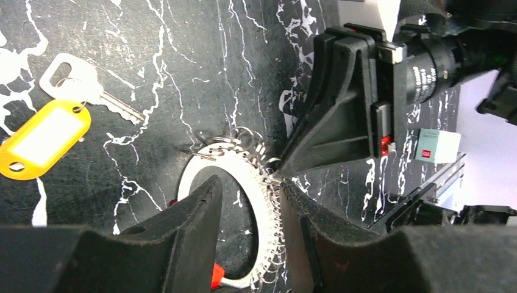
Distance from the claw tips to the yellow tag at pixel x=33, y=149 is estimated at 11.1 centimeters.
